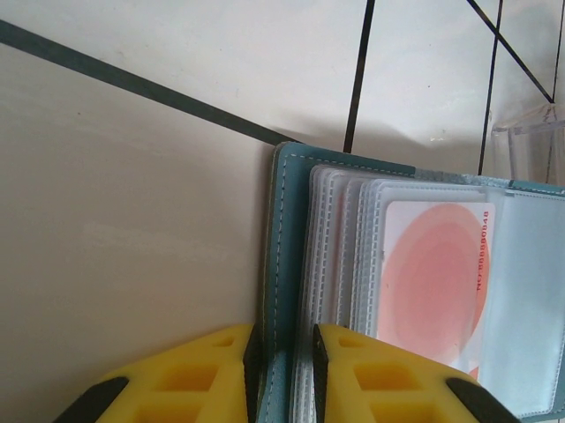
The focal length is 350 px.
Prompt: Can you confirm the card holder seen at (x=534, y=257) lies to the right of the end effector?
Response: yep

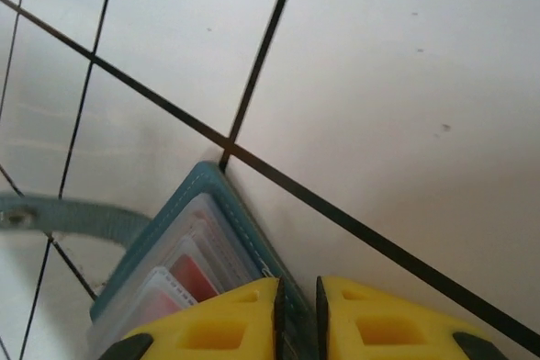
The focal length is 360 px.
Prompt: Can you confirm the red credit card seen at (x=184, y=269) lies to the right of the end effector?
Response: nope

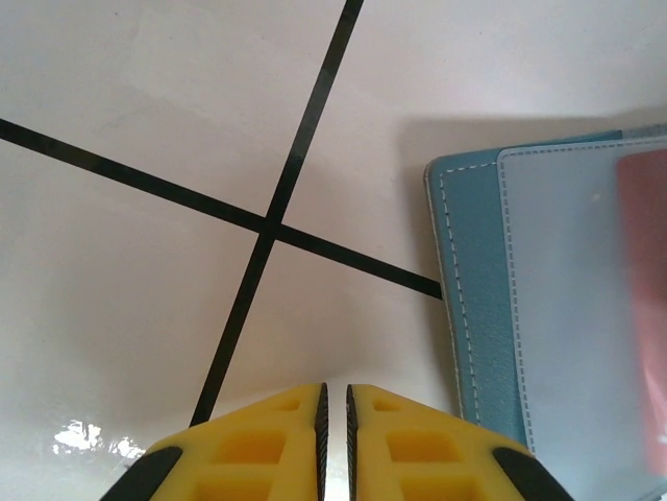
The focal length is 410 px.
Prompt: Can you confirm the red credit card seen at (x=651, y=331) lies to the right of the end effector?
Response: yep

